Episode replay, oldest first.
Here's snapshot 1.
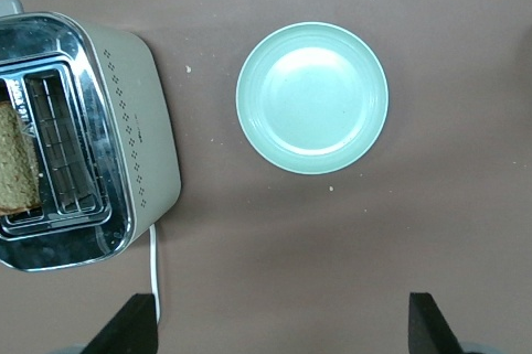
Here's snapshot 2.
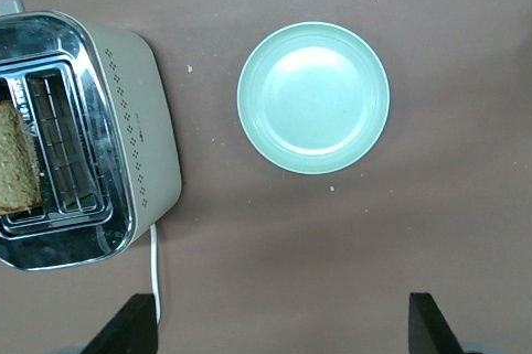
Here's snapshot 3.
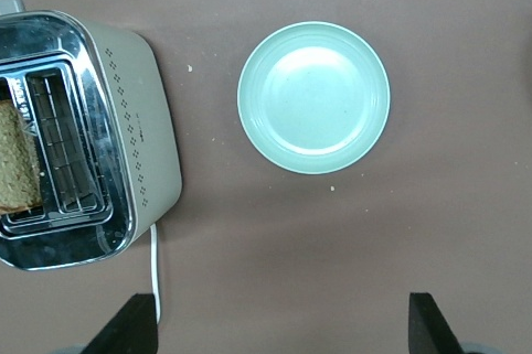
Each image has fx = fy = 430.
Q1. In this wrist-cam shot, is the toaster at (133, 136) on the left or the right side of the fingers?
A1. Left

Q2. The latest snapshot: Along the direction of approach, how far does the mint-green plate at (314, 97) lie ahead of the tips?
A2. 421 mm

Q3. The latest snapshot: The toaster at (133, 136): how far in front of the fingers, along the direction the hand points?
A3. 282 mm

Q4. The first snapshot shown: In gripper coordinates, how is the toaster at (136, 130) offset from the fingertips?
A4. 178 mm to the left, 46 mm up and 299 mm forward

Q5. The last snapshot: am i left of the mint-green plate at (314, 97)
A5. Yes

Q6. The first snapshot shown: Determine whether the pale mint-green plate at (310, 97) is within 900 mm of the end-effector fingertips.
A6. Yes

